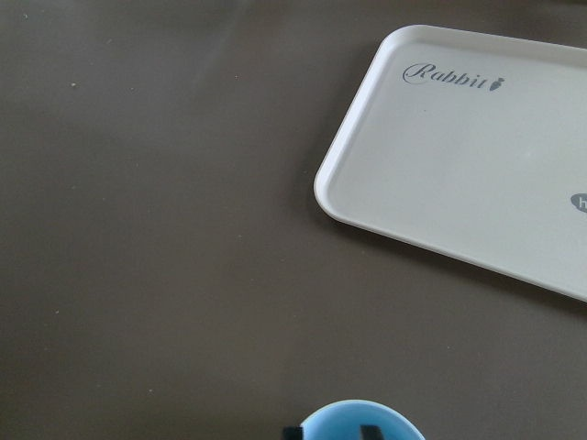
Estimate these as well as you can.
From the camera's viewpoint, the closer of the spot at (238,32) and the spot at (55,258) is the spot at (55,258).
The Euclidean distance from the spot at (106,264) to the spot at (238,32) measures 28.6 cm.
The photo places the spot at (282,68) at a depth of 43.5 cm.
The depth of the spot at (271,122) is 40.6 cm.
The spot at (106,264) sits 37.1 cm from the camera.
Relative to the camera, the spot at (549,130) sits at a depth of 34.5 cm.
